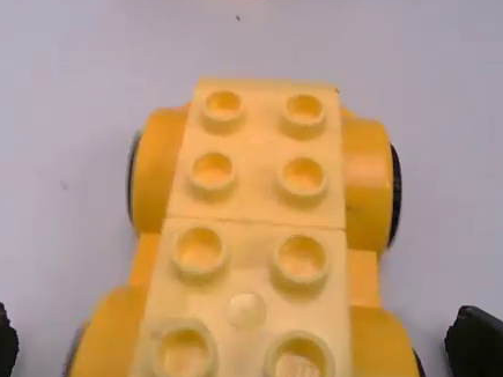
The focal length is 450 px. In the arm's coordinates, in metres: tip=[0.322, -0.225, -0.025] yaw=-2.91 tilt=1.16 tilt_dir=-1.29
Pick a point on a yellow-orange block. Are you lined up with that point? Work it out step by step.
Yellow-orange block: at (259, 156)
Where the gripper would land if lowered straight down: (229, 330)
Offset right in the picture ≈ 0.009 m
Offset up in the picture ≈ 0.025 m
Picture right, in the arm's axes = (cos(yaw), sin(yaw)) = (cos(-2.91), sin(-2.91)) = (-0.973, -0.230)
Picture up, in the arm's axes = (-sin(yaw), cos(yaw)) = (0.230, -0.973)
Move = offset right · picture right + offset up · picture up = 0.009 · (-0.973, -0.230) + 0.025 · (0.230, -0.973) = (-0.003, -0.026) m
Target = tip + move = (0.322, -0.225) + (-0.003, -0.026) = (0.319, -0.251) m
Distance to move = √((-0.003)² + (-0.026)²) = 0.026 m
Lined up (within 0.02 m)? 0.026 ≥ 0.02, so no
